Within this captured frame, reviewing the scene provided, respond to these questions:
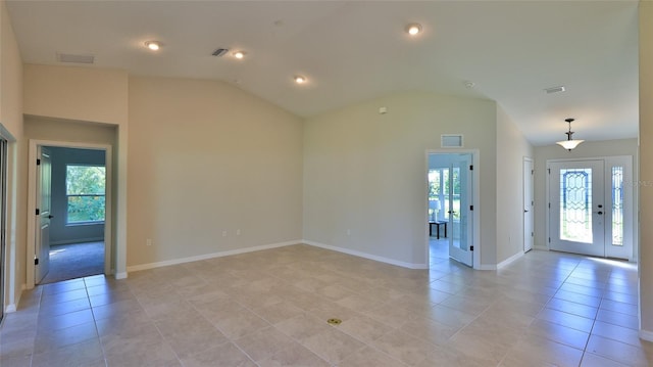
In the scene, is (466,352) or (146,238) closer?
(466,352)

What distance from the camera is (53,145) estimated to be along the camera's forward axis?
473 centimetres

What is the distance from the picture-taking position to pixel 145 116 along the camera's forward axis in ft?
17.9

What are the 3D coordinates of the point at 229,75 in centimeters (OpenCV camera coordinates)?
(-184, -204, 589)

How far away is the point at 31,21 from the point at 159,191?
2.97 m

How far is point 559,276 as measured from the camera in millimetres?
5148

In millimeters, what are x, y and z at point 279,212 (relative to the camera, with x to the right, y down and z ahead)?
(-1114, 671, 7336)

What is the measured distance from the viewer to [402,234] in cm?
581

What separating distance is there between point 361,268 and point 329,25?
12.9 feet

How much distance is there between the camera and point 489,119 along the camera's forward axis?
5.36 meters

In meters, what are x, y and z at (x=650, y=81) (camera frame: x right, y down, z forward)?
(3.10, -0.98, 2.99)

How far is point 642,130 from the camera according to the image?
305 centimetres

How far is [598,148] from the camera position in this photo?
6.65 meters

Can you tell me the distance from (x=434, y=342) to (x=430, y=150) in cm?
349

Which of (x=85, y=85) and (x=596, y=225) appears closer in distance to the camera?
(x=85, y=85)

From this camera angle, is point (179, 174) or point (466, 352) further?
point (179, 174)

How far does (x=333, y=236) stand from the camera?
23.3ft

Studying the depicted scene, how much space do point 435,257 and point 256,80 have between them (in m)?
5.06

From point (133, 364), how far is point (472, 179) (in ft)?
17.7

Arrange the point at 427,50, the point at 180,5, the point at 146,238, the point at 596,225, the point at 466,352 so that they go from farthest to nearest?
the point at 596,225 > the point at 146,238 > the point at 427,50 > the point at 180,5 > the point at 466,352

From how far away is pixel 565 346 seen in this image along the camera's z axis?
9.55 feet

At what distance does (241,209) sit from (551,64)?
5777 millimetres

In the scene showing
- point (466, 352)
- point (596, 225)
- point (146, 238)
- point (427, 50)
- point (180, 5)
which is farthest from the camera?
point (596, 225)
